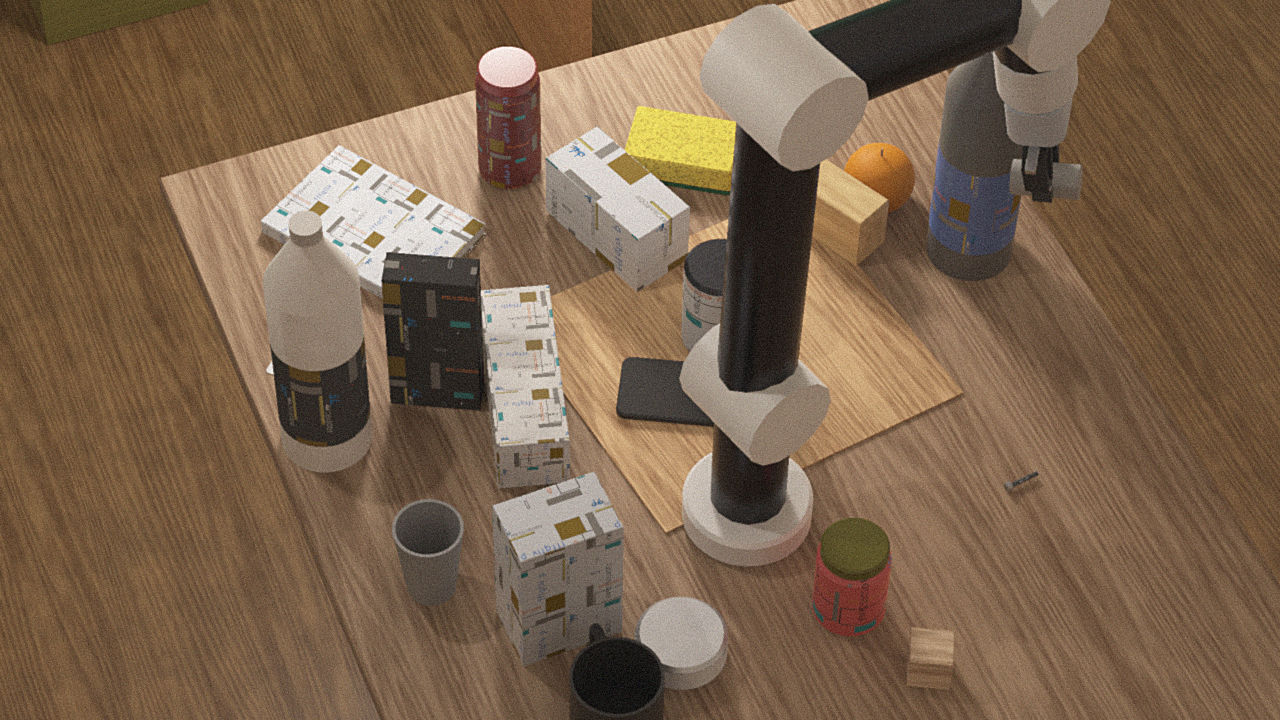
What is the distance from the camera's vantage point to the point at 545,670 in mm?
2914

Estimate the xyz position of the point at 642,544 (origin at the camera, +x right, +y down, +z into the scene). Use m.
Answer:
(0.002, 0.175, 3.005)

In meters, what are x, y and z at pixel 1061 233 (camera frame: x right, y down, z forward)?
(0.596, -0.179, 4.489)

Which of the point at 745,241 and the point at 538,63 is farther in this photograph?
the point at 538,63

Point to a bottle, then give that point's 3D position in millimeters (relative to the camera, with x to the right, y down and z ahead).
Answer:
[317, 349], at (-295, -10, 2910)

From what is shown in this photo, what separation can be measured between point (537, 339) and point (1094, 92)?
1806 mm

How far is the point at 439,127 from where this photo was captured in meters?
3.343

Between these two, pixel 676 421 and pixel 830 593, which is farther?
pixel 676 421

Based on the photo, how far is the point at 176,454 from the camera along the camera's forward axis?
13.846 ft

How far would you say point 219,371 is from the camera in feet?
14.143

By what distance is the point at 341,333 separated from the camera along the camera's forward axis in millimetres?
2908

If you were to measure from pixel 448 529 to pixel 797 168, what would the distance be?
1.861 feet

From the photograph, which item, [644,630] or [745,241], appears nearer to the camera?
[745,241]

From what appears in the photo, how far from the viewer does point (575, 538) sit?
2.805 m

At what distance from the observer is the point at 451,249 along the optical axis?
3.214 m

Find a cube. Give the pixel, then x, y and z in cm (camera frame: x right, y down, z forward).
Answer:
(930, 658), at (26.3, 27.1, 288.1)

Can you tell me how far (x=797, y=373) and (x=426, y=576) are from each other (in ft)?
1.286

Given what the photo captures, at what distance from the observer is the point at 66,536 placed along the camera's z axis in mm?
4133

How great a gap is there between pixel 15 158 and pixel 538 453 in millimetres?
1782
